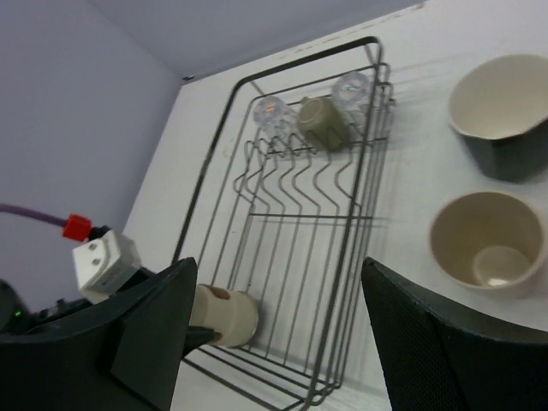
How far into the scene is the point at (485, 232), counting from the camera in centimeters? Reply in plain English. That's 30.7 cm.
Checking: how far is the point at (462, 355) from my camera right now in centimeters? Reply in plain English. Close to 6.7 cm.
Which is the closer of the two, the point at (7, 300) or the point at (330, 361)? Reply in plain English. The nearer one is the point at (7, 300).
